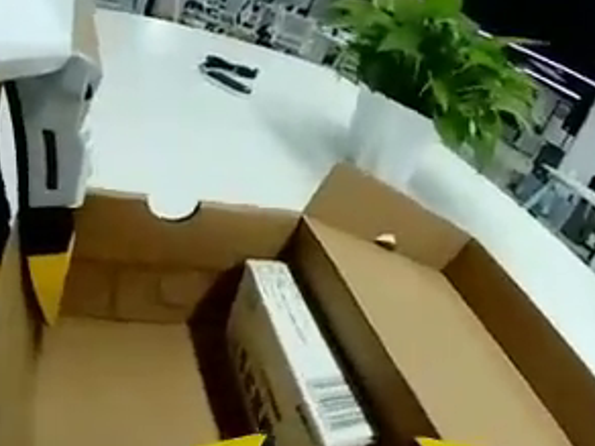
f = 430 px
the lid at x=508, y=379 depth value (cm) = 23.4
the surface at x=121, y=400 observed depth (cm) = 19.9
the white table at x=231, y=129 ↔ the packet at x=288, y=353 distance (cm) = 49.1
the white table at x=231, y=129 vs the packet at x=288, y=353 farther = white table
